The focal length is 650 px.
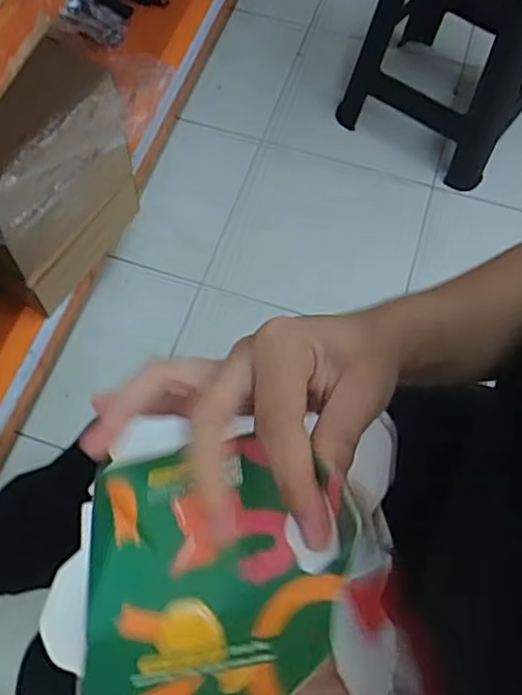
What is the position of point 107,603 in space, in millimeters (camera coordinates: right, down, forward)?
(-60, 99, 256)

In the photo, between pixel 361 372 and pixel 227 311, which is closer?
pixel 361 372

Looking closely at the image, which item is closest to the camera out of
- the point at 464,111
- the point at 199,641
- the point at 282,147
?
the point at 199,641

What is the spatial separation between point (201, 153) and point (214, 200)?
113 mm

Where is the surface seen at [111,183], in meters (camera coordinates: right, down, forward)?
(-0.231, -0.253, 0.989)

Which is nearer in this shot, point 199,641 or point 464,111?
point 199,641

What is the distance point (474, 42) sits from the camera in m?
1.50

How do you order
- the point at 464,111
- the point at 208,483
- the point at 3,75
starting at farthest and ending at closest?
the point at 464,111 → the point at 3,75 → the point at 208,483

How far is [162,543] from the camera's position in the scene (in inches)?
10.18

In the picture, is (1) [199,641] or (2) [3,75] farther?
(2) [3,75]

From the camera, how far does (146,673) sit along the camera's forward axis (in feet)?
0.77

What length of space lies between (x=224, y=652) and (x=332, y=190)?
127.8 centimetres

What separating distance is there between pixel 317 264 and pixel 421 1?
0.58 meters

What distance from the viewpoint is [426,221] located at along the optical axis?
1.43m

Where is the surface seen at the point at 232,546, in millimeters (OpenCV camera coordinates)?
(-11, 75, 252)

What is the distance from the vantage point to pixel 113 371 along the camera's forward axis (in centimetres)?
133.2

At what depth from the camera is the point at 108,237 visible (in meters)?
1.05

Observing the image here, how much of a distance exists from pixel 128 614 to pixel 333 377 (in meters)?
0.12

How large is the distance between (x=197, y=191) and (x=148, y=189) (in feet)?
0.35

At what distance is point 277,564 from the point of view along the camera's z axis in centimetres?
24.3

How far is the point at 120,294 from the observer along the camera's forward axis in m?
1.29

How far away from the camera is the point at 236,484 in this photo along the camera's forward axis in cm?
26.1
